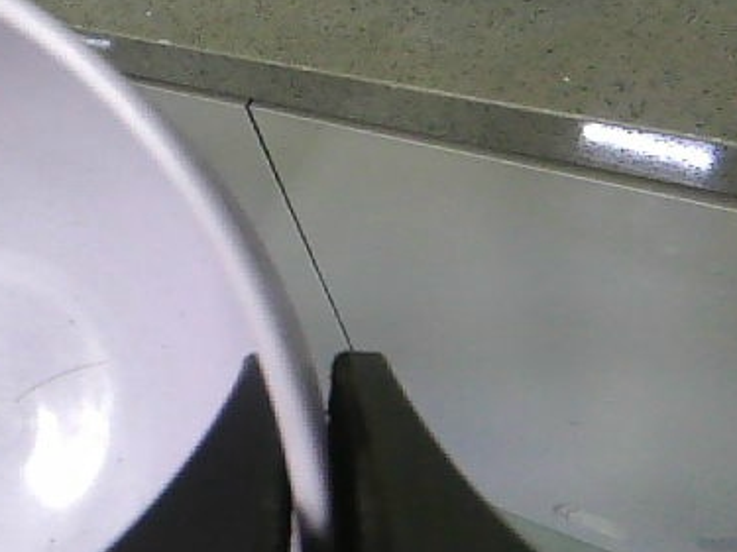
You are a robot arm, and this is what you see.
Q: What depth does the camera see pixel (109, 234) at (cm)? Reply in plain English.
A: 14.3 cm or so.
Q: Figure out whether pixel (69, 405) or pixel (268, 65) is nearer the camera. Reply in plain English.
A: Pixel (69, 405) is closer to the camera.
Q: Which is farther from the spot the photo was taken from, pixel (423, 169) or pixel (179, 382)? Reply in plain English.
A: Pixel (423, 169) sits farther back.
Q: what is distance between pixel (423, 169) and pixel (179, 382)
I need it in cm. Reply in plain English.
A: About 49.6 cm, straight-line.
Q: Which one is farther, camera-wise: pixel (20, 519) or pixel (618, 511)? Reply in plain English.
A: Pixel (618, 511), I'd say.
